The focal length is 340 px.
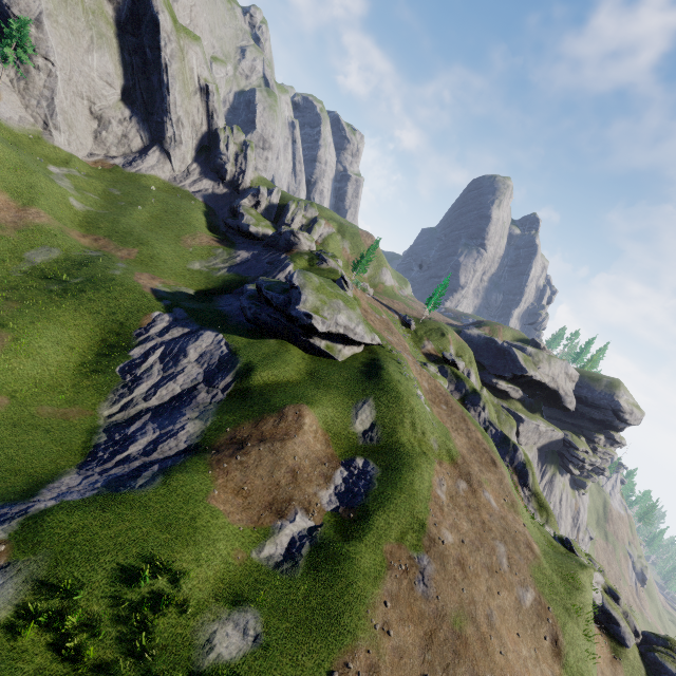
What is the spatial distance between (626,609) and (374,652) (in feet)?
123

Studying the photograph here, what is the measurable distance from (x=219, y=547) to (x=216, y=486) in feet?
12.8

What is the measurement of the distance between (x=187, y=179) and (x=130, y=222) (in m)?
21.3

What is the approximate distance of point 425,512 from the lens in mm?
23078

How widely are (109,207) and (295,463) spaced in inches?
2000

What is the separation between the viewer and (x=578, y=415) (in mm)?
76312

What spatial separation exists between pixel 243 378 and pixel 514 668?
83.0 ft

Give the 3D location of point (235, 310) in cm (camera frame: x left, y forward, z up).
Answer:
(1220, 4003, 332)

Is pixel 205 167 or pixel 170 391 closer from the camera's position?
pixel 170 391

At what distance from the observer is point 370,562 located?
1852cm

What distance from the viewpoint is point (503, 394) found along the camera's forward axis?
6900 cm

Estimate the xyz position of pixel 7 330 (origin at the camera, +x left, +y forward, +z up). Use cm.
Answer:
(2631, 2694, 63)

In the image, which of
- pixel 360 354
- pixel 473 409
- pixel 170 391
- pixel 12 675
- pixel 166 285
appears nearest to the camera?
pixel 12 675

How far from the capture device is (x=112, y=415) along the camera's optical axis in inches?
1038

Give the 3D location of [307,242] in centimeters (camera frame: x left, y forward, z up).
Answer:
(504, 5662, 1601)

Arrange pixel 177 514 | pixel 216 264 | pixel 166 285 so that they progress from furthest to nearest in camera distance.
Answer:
pixel 216 264, pixel 166 285, pixel 177 514

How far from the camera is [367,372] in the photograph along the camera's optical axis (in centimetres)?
3441

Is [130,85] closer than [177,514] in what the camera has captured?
No

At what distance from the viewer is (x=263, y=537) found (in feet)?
61.5

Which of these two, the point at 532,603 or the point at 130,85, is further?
the point at 130,85

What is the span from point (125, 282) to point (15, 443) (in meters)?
21.0

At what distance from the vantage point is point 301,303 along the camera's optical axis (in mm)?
33875

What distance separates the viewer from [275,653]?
13.7m
